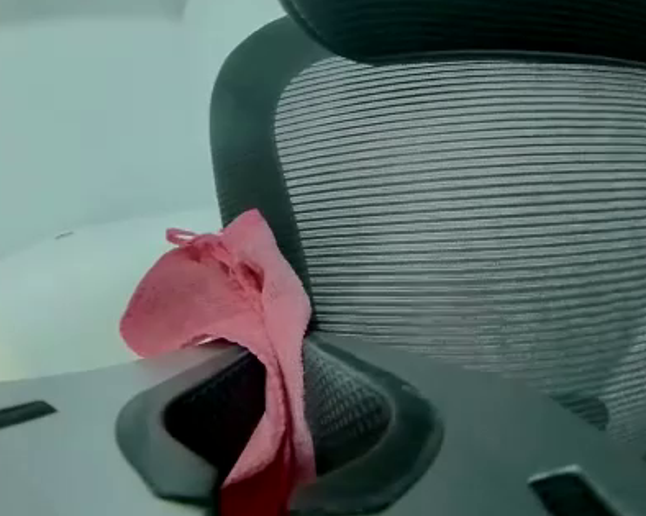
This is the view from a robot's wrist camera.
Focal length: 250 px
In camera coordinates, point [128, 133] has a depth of 0.674m.
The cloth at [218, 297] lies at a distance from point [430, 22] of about 0.151m.
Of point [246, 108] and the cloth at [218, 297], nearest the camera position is the cloth at [218, 297].
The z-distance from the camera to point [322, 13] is 0.067m.
